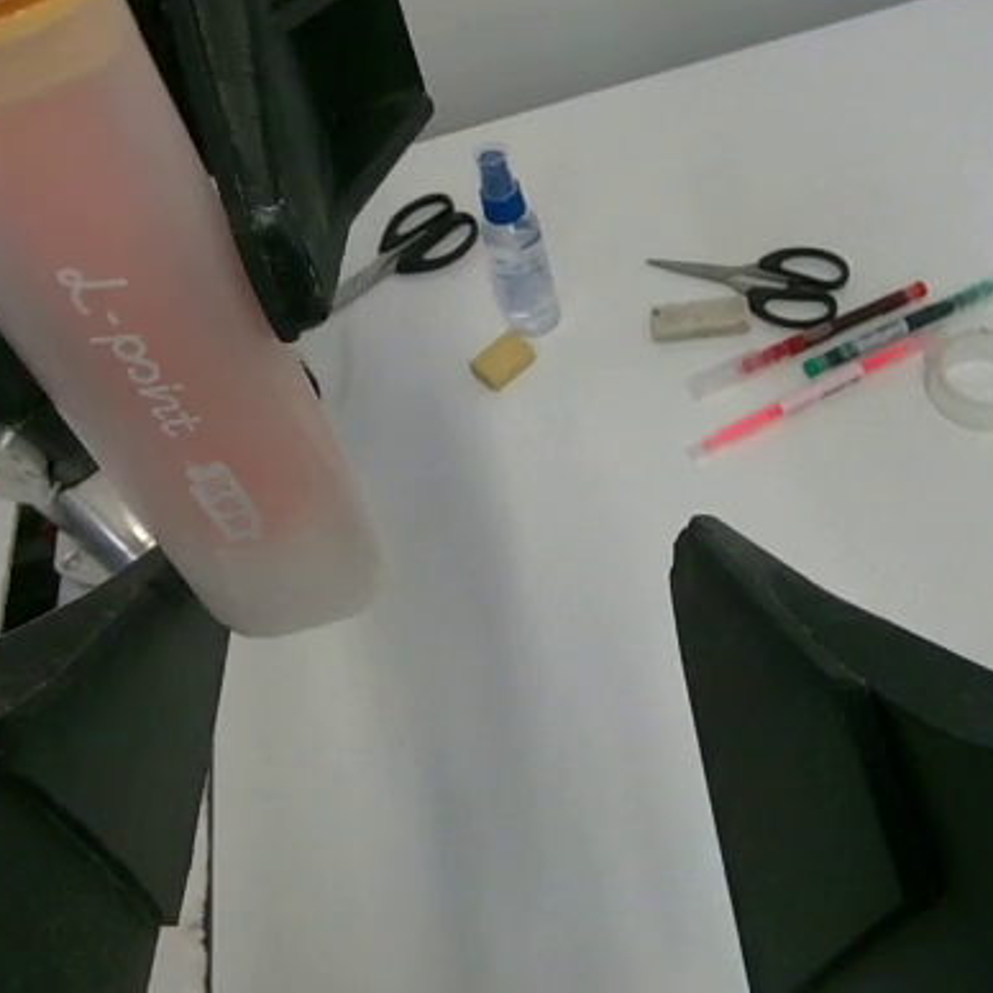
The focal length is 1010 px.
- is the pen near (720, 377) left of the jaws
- No
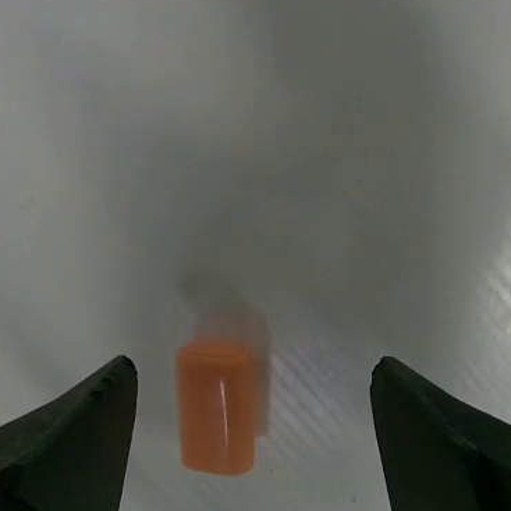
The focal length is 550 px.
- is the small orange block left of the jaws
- Yes
